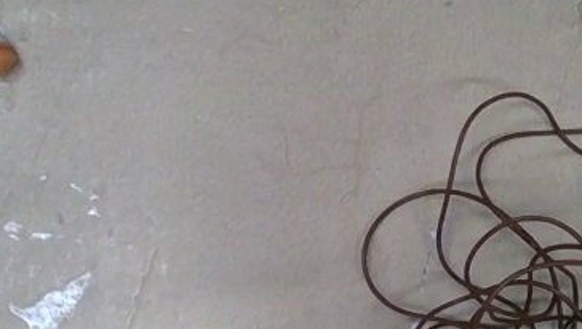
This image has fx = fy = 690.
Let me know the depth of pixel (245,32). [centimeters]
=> 27.2
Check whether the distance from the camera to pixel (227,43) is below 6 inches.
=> No.
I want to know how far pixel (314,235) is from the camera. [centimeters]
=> 26.1
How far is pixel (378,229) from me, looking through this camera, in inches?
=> 10.3
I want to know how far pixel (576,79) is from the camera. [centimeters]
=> 27.0
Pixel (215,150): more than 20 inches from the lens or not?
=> No.
